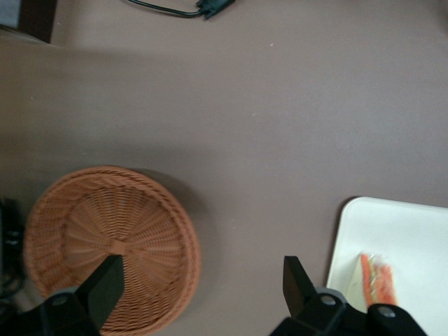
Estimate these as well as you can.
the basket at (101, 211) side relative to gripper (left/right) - left
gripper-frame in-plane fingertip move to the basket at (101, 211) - left by 20cm; down by 7cm
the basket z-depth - 47cm
